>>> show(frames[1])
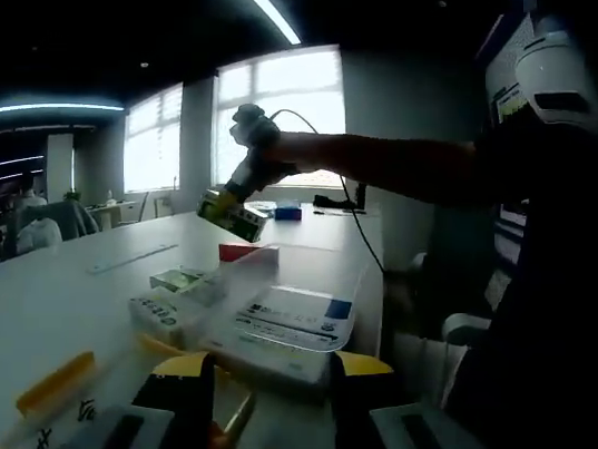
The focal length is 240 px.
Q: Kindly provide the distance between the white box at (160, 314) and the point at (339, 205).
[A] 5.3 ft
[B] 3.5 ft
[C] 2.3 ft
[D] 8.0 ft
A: A
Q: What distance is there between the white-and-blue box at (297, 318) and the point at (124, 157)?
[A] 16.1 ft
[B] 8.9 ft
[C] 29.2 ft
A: A
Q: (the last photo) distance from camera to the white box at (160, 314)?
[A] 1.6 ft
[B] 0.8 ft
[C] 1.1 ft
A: B
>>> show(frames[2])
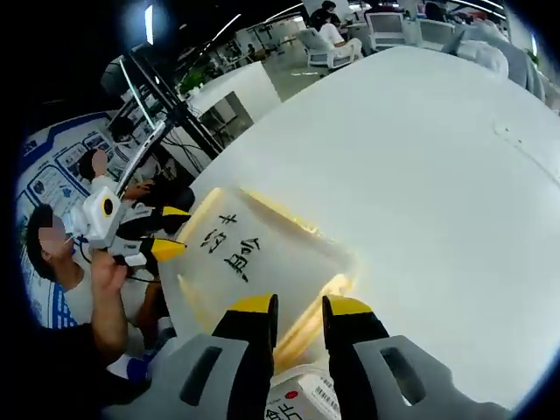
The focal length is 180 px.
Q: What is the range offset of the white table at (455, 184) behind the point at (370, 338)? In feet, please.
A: 0.3 ft.
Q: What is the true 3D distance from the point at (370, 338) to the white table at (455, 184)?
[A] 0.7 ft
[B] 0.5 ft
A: A
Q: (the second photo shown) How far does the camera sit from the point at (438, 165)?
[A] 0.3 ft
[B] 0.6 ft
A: B
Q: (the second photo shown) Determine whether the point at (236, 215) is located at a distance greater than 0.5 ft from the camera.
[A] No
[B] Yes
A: B
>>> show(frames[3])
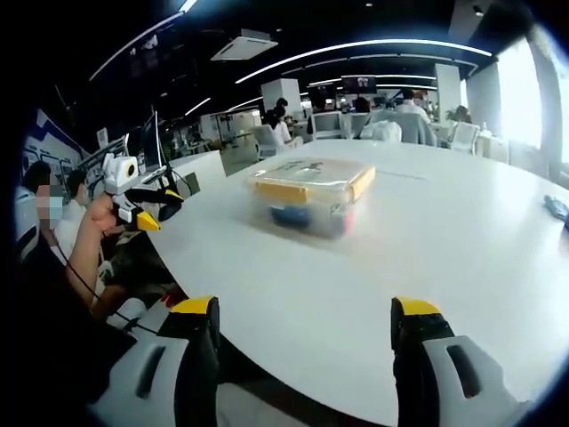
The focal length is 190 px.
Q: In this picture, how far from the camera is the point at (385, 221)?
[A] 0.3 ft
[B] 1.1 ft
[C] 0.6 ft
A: B
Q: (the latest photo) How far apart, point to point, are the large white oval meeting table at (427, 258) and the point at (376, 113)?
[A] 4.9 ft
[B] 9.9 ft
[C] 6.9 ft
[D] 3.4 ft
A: A
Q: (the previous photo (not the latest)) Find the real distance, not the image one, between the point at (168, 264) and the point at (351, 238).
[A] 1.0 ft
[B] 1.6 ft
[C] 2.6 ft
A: A
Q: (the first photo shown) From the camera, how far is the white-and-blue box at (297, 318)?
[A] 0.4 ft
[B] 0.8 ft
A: B
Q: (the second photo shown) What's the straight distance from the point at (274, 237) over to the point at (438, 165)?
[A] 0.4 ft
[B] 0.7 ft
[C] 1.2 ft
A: B
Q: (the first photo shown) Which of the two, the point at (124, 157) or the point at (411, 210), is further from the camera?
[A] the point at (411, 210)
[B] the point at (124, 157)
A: B
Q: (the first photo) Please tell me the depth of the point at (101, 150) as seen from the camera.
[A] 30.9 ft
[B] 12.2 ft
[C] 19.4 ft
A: B
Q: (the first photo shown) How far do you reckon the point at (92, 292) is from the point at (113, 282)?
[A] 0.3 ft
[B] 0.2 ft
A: B
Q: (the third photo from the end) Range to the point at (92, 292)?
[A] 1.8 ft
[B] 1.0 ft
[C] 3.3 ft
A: B
